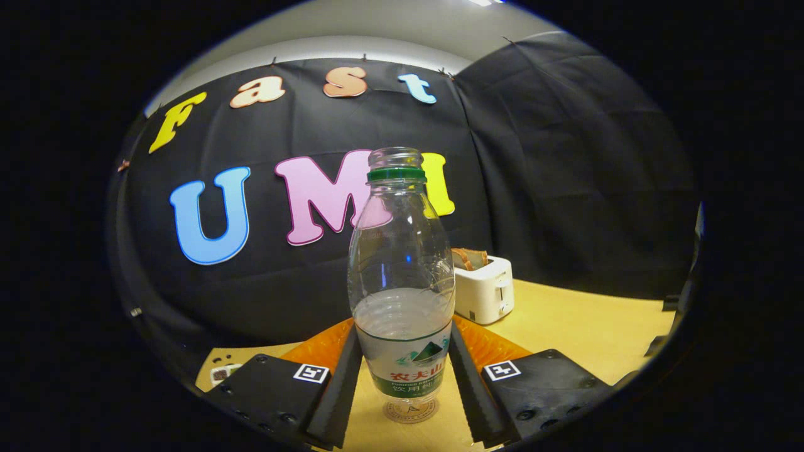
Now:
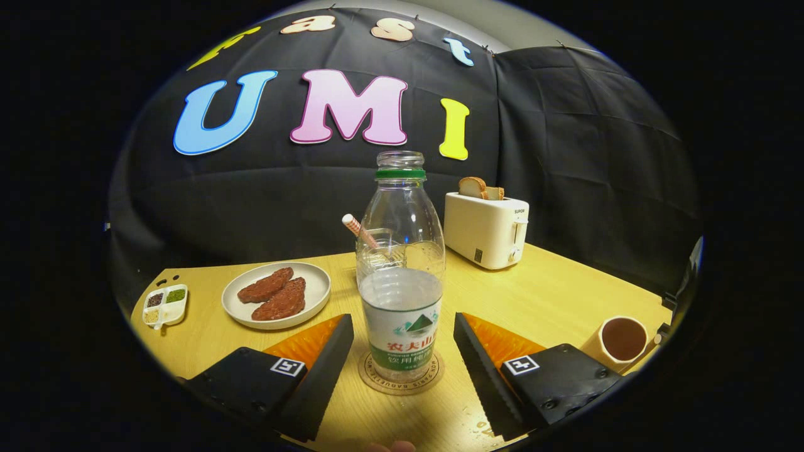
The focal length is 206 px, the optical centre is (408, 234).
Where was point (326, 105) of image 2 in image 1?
[309, 201]
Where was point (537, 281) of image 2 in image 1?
[530, 328]
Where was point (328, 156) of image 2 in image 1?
[327, 251]
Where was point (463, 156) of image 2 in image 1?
[450, 209]
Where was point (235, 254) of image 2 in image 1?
[273, 338]
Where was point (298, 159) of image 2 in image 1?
[302, 259]
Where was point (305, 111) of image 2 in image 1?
[292, 212]
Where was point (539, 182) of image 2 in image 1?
[531, 211]
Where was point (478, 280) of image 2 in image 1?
hidden
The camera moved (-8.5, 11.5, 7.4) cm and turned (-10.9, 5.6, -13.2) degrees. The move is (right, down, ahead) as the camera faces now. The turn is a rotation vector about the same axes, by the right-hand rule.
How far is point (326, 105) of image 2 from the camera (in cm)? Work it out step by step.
Same point in image 1: (309, 201)
Lens distortion: too large to triangulate
Estimated depth ≈ 41.5 cm
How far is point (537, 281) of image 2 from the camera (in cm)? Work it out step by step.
Same point in image 1: (530, 328)
Lens distortion: too large to triangulate
Estimated depth ≈ 36.4 cm
